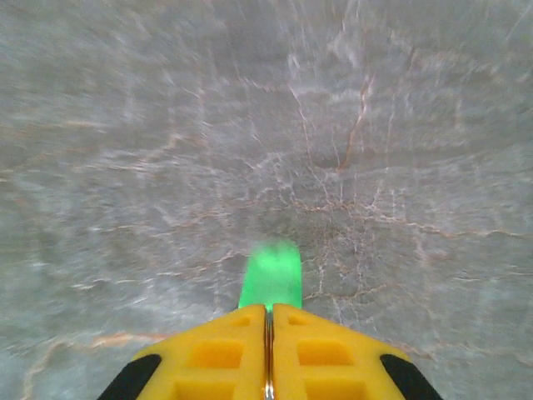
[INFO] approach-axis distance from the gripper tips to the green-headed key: 0.040m.
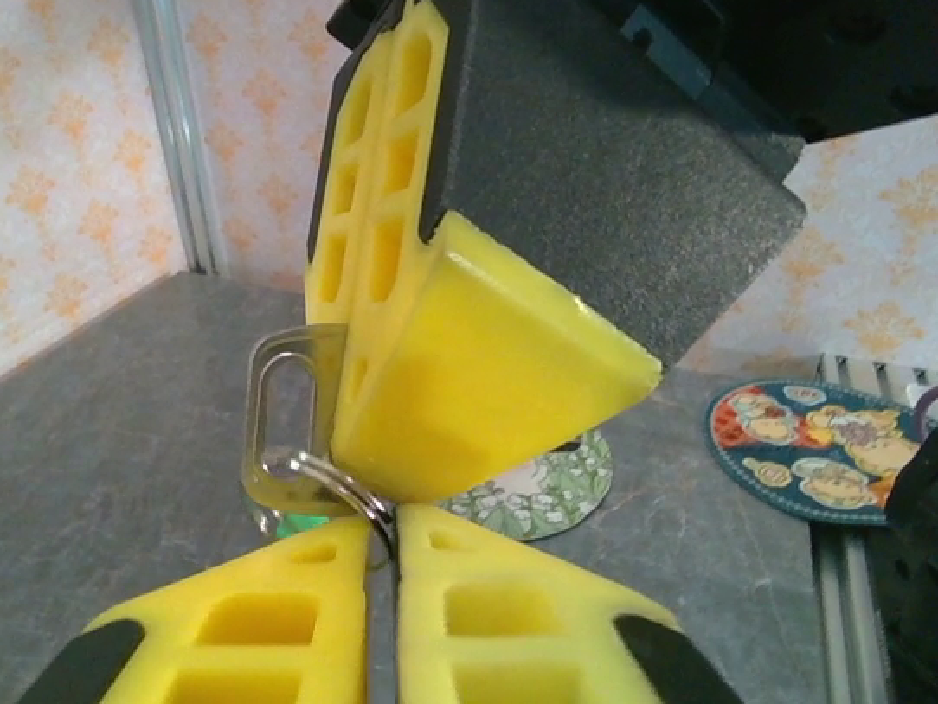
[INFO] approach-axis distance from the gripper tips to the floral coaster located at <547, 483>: 0.327m.
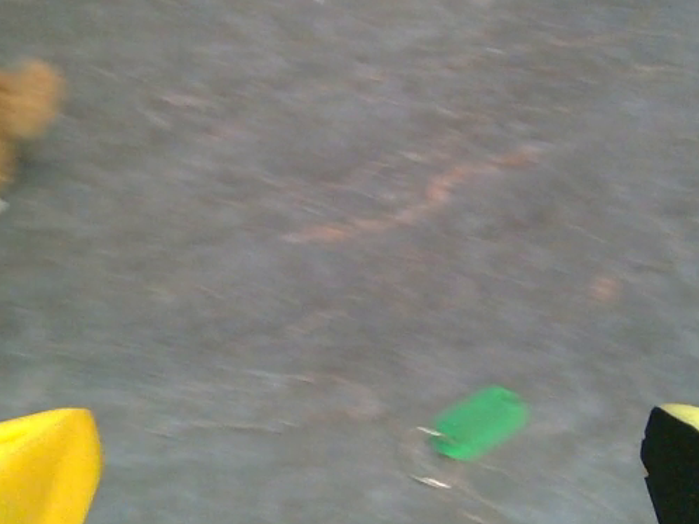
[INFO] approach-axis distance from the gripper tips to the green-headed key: 0.136m.
